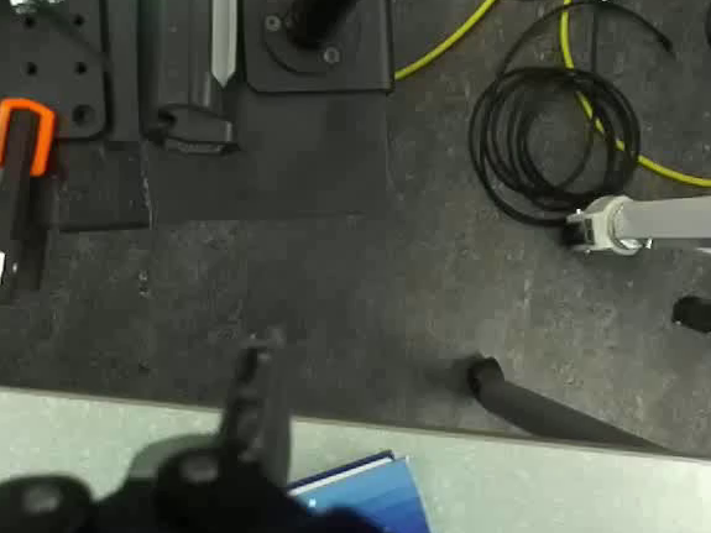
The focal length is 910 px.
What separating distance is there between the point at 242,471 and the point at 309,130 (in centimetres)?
42.9

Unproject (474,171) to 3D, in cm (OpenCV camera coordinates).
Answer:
(18.0, -14.4, 137.3)

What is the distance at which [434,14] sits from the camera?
53.71 inches

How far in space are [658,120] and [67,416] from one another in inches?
46.32

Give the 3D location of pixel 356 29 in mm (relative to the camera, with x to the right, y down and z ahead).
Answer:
(1, -139, 530)

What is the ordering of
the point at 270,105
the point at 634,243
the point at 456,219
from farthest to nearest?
1. the point at 456,219
2. the point at 634,243
3. the point at 270,105

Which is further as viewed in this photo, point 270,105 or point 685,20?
point 685,20

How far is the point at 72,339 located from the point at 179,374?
6.10 inches

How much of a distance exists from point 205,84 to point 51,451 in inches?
8.79

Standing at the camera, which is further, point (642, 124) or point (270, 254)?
point (642, 124)

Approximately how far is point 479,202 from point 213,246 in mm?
405

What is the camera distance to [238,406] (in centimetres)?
13.4

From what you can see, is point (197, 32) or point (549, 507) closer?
point (197, 32)

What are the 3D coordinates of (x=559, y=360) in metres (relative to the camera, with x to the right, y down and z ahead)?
(0.315, 0.145, 1.401)

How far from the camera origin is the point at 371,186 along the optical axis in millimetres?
541

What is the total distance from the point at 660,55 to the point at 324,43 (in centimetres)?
106.7

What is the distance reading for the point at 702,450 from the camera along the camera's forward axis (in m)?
1.449

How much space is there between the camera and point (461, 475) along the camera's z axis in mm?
558

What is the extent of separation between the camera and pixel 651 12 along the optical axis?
143.8 cm

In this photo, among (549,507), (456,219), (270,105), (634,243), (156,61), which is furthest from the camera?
(456,219)

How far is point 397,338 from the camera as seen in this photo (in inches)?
53.01

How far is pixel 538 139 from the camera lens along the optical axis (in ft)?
4.580

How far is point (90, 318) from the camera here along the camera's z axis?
1.258 meters
